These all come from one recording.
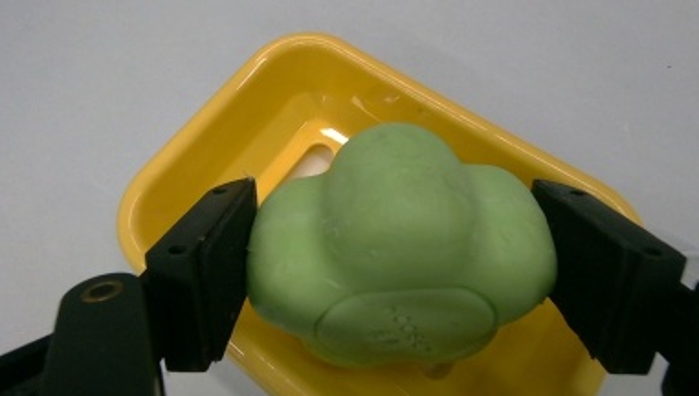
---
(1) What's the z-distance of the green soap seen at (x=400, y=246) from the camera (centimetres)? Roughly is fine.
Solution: 6 cm
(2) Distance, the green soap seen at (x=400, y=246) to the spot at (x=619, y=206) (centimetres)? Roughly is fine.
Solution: 6 cm
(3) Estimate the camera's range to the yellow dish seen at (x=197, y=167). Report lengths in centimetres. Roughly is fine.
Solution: 13 cm
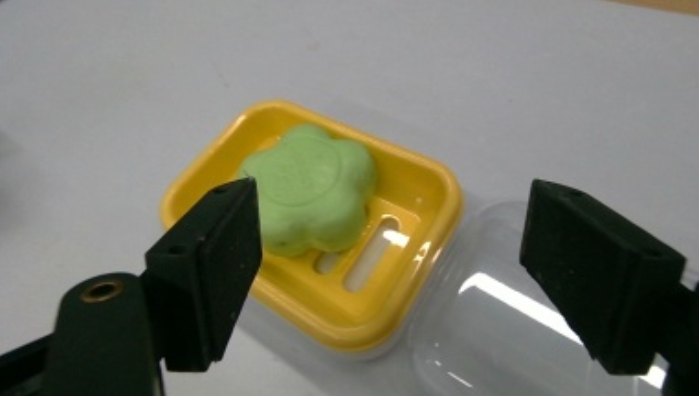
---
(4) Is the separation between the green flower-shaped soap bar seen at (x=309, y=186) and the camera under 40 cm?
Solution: yes
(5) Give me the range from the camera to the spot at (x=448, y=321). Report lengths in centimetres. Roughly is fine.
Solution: 18 cm
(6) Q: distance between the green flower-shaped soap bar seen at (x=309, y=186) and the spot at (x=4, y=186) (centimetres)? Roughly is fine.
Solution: 23 cm
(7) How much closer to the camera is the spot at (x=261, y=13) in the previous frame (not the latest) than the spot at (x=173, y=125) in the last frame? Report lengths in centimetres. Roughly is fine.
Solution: 9 cm
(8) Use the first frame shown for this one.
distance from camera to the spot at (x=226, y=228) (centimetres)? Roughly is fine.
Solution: 8 cm
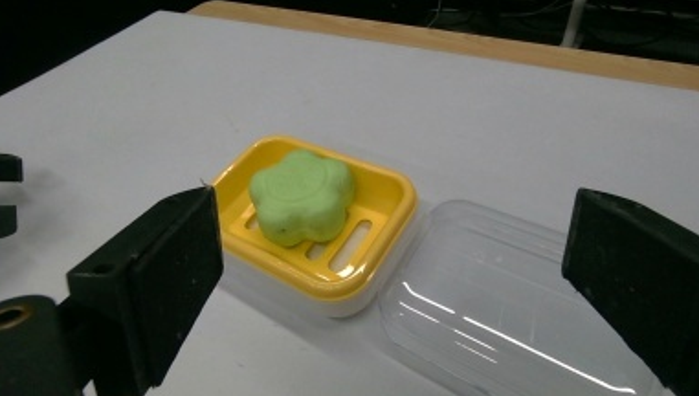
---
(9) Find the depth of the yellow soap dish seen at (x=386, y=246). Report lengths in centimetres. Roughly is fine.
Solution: 22 cm
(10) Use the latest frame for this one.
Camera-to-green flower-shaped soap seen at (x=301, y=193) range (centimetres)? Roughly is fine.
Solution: 23 cm
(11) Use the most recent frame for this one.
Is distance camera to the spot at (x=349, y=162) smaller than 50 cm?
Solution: yes
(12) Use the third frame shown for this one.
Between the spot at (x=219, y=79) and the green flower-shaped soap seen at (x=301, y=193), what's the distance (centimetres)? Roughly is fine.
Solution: 26 cm
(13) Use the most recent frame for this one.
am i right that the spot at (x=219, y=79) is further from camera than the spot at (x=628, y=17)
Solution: no
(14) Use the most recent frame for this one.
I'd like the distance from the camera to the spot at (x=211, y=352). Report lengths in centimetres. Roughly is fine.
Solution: 23 cm
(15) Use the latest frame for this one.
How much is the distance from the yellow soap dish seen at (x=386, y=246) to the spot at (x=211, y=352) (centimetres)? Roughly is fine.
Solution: 11 cm
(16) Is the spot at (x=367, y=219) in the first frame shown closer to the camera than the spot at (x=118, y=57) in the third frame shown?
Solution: yes
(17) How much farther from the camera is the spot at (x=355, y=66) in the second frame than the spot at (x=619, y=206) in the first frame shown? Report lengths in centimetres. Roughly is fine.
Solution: 19 cm
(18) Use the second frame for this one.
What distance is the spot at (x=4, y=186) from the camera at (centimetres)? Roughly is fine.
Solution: 27 cm
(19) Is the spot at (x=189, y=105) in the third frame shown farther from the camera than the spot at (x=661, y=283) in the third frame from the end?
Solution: yes
